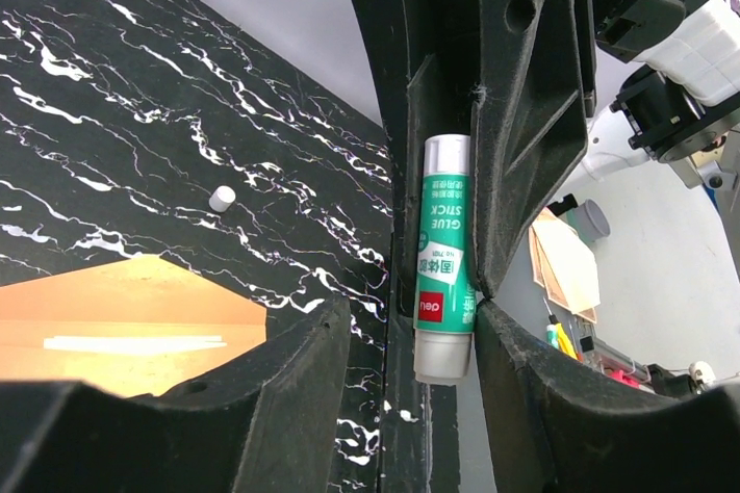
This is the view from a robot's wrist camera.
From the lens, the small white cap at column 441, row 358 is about 0.13 meters away.
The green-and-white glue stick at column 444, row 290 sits 0.13 meters from the camera.
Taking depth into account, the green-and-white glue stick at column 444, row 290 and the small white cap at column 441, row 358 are 0.02 meters apart.
